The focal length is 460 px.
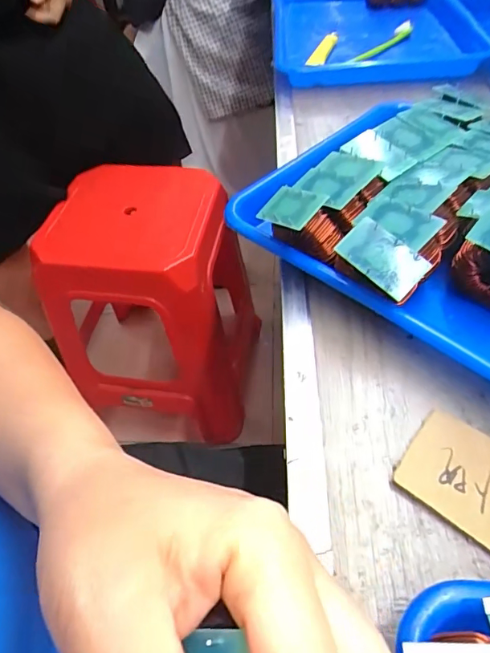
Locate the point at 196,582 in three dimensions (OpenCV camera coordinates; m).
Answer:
(-0.012, 0.064, 0.115)

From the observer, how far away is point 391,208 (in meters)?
0.297

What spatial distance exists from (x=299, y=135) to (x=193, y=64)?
0.797 m

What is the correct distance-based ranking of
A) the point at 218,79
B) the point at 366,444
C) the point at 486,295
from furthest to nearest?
the point at 218,79
the point at 486,295
the point at 366,444

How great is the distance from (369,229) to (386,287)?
3.8 cm

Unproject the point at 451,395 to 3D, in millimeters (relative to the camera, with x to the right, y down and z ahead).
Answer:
(120, 40, 267)

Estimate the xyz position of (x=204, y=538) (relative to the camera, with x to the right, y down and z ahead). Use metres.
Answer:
(-0.010, 0.055, 0.118)

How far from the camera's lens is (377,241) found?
27.3 cm

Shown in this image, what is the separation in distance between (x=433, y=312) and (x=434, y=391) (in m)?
0.060

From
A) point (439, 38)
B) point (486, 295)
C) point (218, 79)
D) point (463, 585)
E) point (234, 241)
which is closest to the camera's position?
point (463, 585)

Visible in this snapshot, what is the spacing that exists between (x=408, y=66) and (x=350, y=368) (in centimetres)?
39.9

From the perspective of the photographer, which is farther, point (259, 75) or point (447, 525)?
point (259, 75)

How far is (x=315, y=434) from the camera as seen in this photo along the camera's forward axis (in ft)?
0.862

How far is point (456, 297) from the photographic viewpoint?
0.312 m

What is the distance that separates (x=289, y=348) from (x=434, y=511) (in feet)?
0.400

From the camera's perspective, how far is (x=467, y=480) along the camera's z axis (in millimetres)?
233

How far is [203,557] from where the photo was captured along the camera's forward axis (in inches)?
4.55

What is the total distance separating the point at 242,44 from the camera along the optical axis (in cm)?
114.6

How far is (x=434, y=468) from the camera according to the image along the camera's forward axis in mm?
237

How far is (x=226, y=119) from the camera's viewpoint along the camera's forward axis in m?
1.264

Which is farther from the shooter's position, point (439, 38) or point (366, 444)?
point (439, 38)

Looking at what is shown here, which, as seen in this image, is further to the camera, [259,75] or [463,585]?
[259,75]

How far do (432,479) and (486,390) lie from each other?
0.229ft
